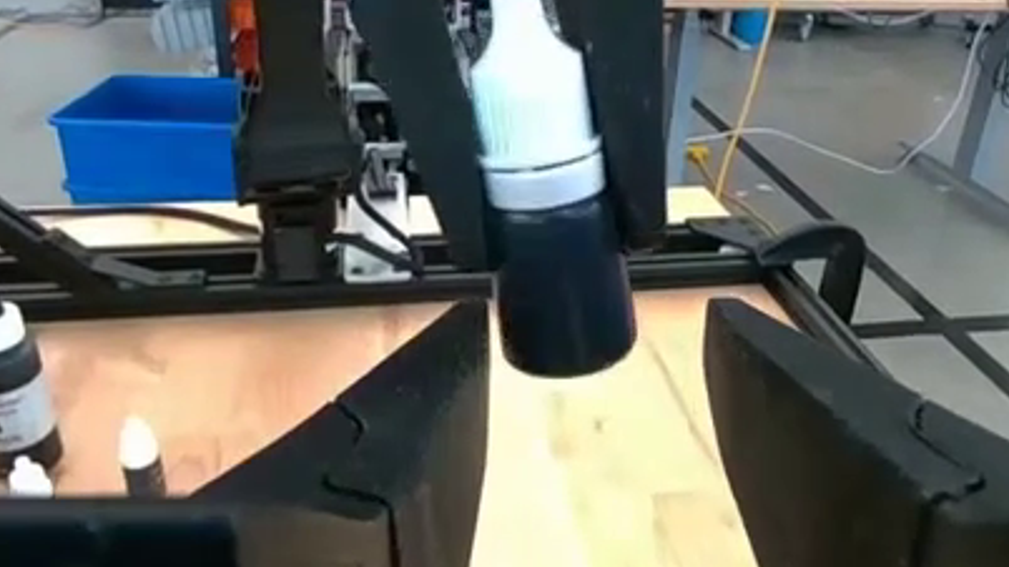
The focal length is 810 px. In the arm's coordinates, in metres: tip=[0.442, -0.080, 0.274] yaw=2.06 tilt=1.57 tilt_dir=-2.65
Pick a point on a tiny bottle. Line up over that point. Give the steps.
Tiny bottle: pixel (550, 189)
Spot straight below the gripper: (594, 329)
Gap right in the picture: about -0.007 m
Gap up in the picture: about -0.002 m
Picture right, in the arm's axes = (cos(yaw), sin(yaw)) = (cos(2.06), sin(2.06)) = (-0.470, 0.883)
Picture up, in the arm's axes = (-sin(yaw), cos(yaw)) = (-0.883, -0.470)
Move = gap right * picture right + gap up * picture up = -0.007 * (-0.470, 0.883) + (-0.002) * (-0.883, -0.470) = (0.005, -0.005) m
New position = tip + move = (0.442, -0.080) + (0.005, -0.005) = (0.447, -0.085) m
Length of the move = sqrt(0.005^2 + (-0.005)^2) = 0.007 m
Lined up to begin with (within 0.02 m)? 0.007 < 0.02, so yes
